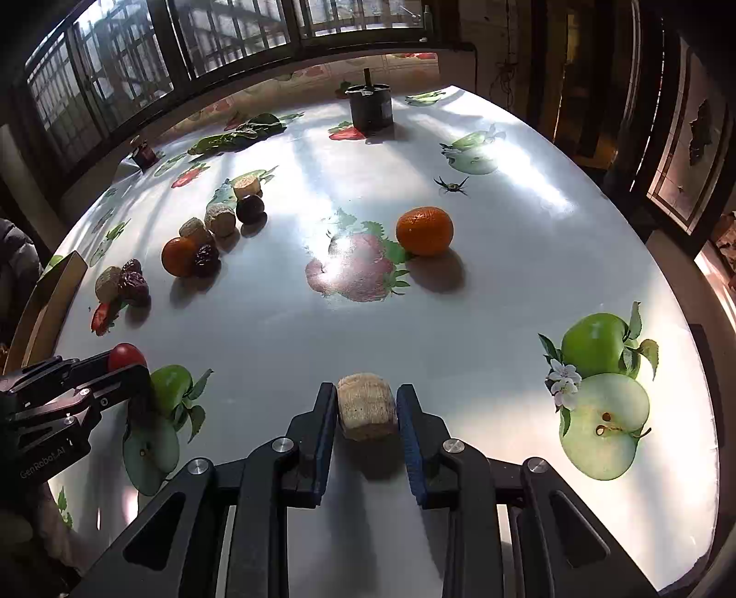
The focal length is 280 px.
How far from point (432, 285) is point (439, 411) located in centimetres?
7.4

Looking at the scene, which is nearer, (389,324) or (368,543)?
(368,543)

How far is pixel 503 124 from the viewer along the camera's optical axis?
9.00 inches

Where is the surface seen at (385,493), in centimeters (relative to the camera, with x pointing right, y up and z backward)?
(0.9, -7.6, -10.6)

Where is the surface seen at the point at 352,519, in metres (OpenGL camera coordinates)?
(-0.005, -0.088, -0.100)

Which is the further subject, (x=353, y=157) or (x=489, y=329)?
(x=353, y=157)

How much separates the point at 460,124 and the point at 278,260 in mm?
290

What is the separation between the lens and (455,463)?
0.225 feet

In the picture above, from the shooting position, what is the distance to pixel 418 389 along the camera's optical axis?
0.130 metres

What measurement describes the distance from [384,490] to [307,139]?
39.9 cm

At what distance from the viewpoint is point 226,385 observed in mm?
145

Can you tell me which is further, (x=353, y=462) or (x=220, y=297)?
(x=220, y=297)

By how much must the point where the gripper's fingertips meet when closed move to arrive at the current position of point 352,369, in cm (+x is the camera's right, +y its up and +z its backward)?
(-0.7, 1.1, -1.2)

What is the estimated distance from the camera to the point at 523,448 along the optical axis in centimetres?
10.4

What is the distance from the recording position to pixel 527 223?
0.578 ft

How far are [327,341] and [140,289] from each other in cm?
17.7

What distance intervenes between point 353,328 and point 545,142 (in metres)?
0.238

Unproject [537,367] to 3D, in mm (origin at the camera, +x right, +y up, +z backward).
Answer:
(89, -25, -124)

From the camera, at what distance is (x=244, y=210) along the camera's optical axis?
215mm

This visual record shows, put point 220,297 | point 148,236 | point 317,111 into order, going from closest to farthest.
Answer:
point 220,297 < point 148,236 < point 317,111

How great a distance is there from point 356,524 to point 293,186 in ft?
0.900

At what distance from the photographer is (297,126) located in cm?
37.2

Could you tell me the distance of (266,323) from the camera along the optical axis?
0.164m

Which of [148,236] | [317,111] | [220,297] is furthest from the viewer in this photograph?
[317,111]

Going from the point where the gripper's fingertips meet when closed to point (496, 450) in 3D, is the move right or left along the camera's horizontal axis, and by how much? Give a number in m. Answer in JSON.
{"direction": "right", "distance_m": 0.059}

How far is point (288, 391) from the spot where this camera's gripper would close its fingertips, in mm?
41

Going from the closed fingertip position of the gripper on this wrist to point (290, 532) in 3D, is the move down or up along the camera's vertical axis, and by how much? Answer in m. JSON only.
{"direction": "down", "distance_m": 0.062}
